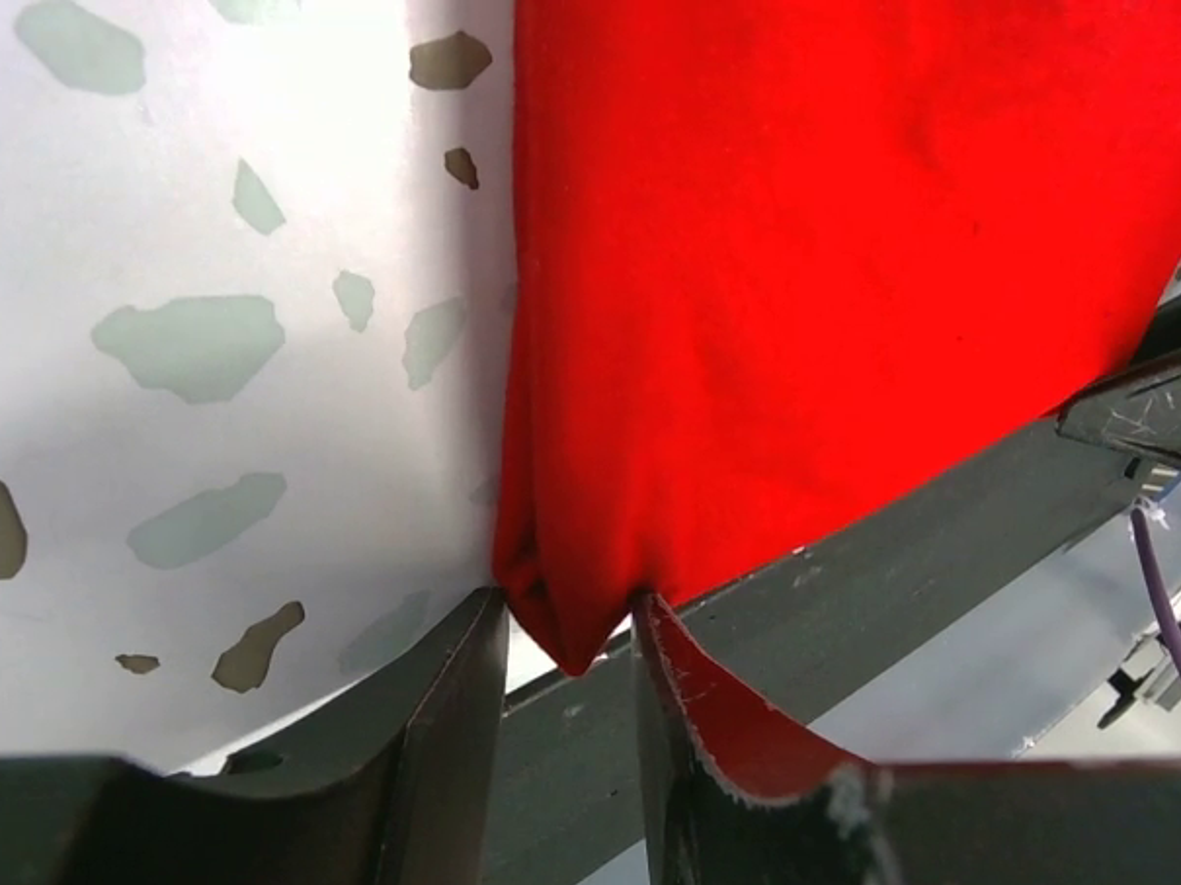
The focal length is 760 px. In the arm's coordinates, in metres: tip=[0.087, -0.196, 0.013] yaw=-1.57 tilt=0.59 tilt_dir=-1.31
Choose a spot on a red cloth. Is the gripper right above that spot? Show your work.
Red cloth: at (836, 239)
Going straight down, the gripper lands at: (565, 600)
Gap right in the picture ~ 0.058 m
Gap up in the picture ~ 0.060 m
Picture right, in the arm's axes = (cos(yaw), sin(yaw)) = (cos(-1.57), sin(-1.57)) = (0.001, -1.000)
Picture up, in the arm's axes = (-sin(yaw), cos(yaw)) = (1.000, 0.001)
Move = gap right * picture right + gap up * picture up = 0.058 * (0.001, -1.000) + 0.060 * (1.000, 0.001) = (0.060, -0.058) m
Target = tip + move = (0.087, -0.196) + (0.060, -0.058) = (0.147, -0.254) m
Distance to move = sqrt(0.060**2 + (-0.058)**2) = 0.083 m
Lined up (within 0.02 m)? 0.083 >= 0.02, so no
